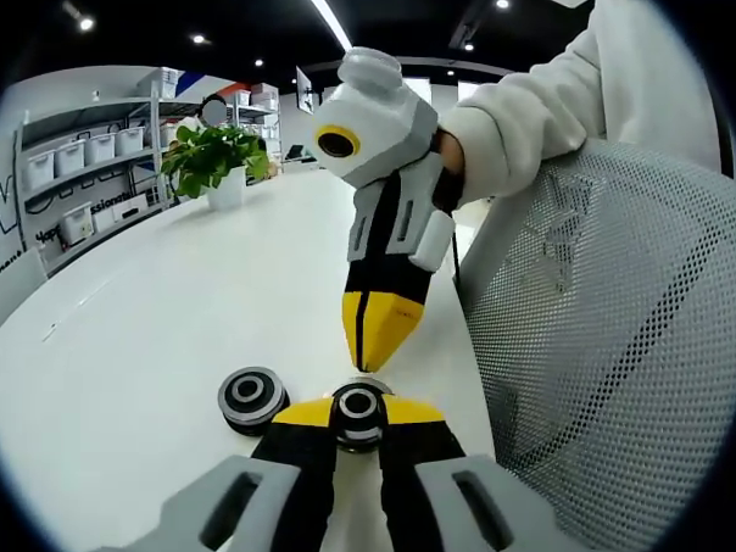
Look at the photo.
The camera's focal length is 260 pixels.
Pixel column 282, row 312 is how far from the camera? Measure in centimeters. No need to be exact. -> 23
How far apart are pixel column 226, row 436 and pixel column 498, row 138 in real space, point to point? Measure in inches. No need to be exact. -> 11
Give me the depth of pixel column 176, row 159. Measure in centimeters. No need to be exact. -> 55
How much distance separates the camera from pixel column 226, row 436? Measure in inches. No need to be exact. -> 4
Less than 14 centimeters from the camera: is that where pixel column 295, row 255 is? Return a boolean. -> false
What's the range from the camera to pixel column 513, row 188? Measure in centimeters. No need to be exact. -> 20
